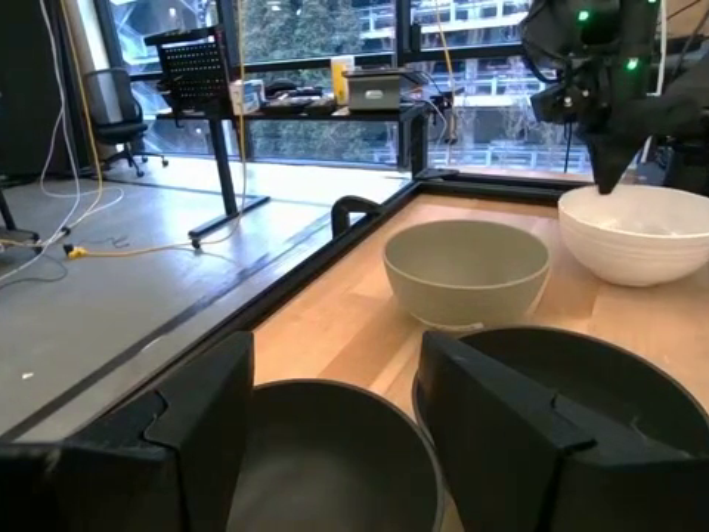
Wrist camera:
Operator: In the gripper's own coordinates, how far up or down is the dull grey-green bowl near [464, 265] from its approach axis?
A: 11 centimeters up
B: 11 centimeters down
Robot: B
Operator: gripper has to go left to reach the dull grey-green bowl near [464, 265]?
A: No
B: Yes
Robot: A
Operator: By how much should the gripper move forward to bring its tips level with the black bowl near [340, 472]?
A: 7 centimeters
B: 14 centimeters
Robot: B
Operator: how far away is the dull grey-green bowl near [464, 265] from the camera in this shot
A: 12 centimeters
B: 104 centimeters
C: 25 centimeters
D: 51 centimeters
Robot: D
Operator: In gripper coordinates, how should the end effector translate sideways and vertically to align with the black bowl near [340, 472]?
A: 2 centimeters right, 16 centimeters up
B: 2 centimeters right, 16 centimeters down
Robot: B
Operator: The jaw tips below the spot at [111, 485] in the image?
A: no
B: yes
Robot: A
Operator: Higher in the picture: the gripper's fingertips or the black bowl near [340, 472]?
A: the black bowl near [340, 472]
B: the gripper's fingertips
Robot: B
